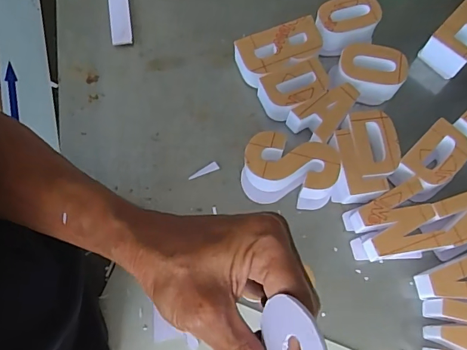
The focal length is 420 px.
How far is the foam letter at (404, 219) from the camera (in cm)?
49.5
